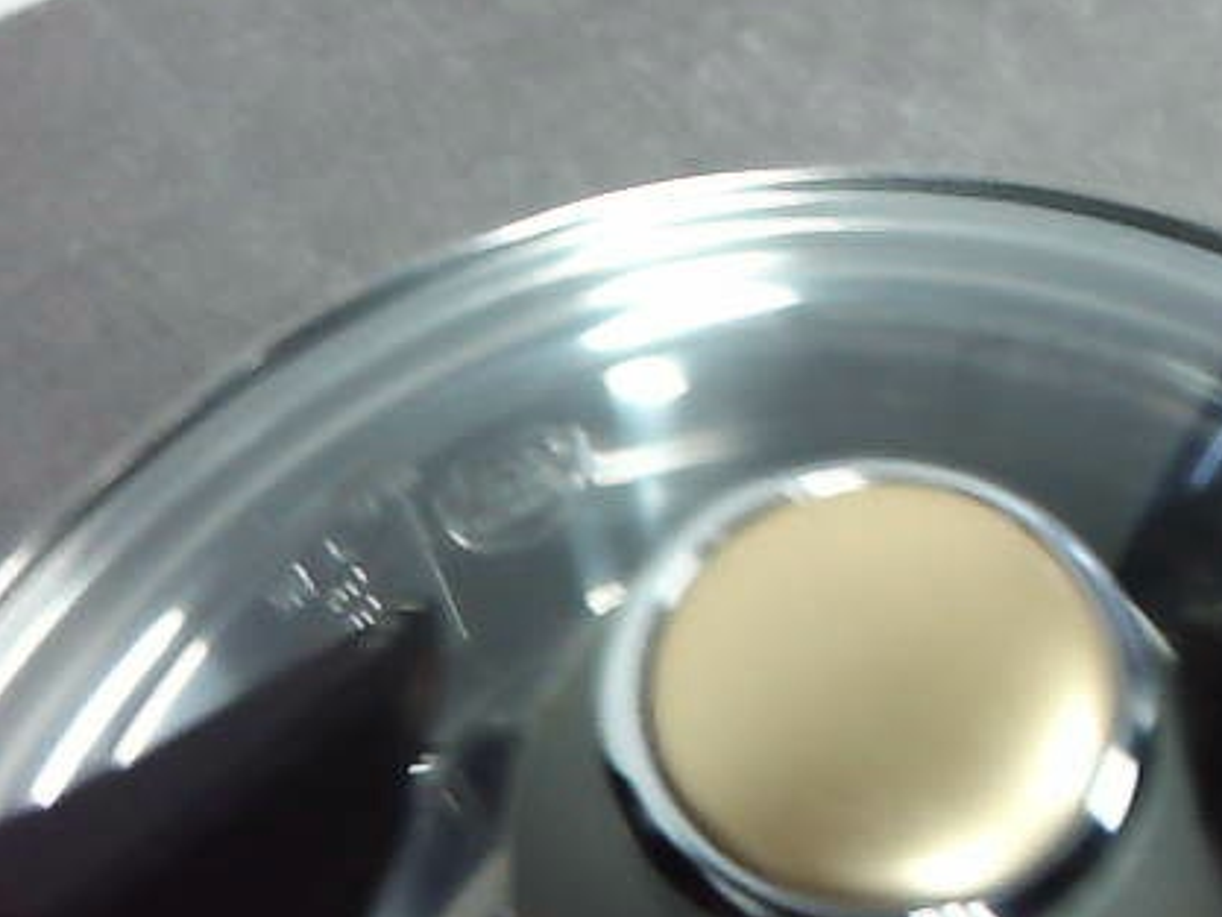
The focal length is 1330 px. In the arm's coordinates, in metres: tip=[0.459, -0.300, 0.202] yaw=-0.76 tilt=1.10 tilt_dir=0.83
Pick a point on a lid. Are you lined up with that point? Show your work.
Lid: at (508, 426)
Where the gripper would land, going straight down: (823, 687)
Gap right in the picture ≈ -0.049 m
Gap up in the picture ≈ 0.071 m
Picture right, in the arm's axes = (cos(yaw), sin(yaw)) = (cos(-0.76), sin(-0.76)) = (0.725, -0.689)
Picture up, in the arm's axes = (-sin(yaw), cos(yaw)) = (0.689, 0.725)
Move = gap right × picture right + gap up × picture up = -0.049 × (0.725, -0.689) + 0.071 × (0.689, 0.725) = (0.013, 0.085) m
Goal = tip + move = (0.459, -0.300) + (0.013, 0.085) = (0.472, -0.215) m
Length of the move = √(0.013² + 0.085²) = 0.086 m
Lined up (within 0.02 m)? 0.086 ≥ 0.02, so no
